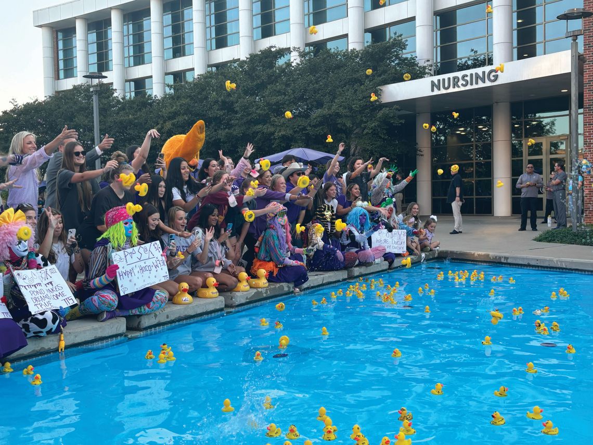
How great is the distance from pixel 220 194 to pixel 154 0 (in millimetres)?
32698

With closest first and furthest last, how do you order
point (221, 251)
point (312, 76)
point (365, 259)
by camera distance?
point (221, 251) < point (365, 259) < point (312, 76)

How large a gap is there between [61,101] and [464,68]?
70.8ft

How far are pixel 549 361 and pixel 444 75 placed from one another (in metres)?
18.3

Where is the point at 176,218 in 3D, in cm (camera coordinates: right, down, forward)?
(-154, -5, 766)

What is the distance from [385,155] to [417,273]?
42.5 ft

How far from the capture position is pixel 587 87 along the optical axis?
1688cm

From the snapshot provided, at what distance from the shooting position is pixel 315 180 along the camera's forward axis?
998 centimetres

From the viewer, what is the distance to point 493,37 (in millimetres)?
24109

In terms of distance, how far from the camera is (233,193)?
347 inches

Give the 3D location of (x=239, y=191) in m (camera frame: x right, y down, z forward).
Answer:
(-0.86, -0.47, 8.98)

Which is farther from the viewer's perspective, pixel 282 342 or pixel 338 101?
pixel 338 101

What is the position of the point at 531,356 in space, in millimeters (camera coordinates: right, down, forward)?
(2278, 1302, 5793)

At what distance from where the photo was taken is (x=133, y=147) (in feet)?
30.3

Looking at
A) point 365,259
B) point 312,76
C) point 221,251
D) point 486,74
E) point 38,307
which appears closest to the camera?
point 38,307

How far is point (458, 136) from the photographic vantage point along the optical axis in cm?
2638

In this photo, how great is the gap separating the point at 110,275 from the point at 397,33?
79.3ft

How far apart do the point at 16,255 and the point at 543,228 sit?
1535 cm

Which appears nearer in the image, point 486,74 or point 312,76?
point 486,74

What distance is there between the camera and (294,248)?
9.40 metres

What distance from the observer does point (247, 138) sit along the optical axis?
85.5ft

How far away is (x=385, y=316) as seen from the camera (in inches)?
303

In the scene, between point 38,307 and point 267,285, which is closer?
point 38,307
